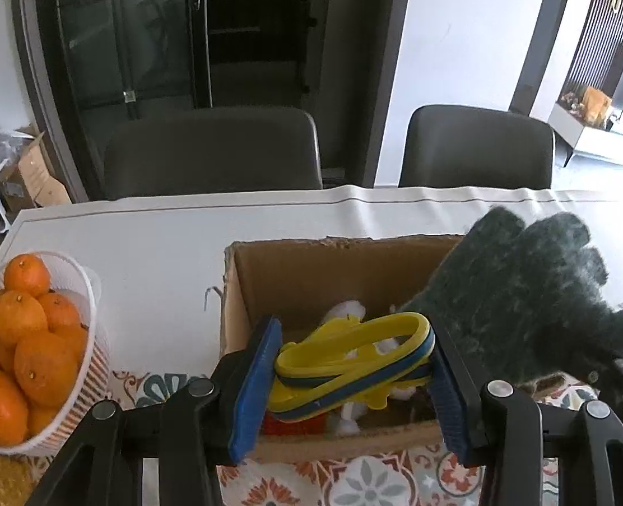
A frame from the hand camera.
camera-to-surface at (576, 156) distance ... 2.03 m
the surface at (585, 137) z-depth ... 1.82 m
the surface at (603, 64) distance from viewpoint ... 1.70 m
lens-to-surface at (101, 313) distance ... 0.38 m
point-to-point distance the surface at (536, 99)–the surface at (521, 96) ... 0.26 m
the surface at (521, 96) z-depth ... 2.51 m
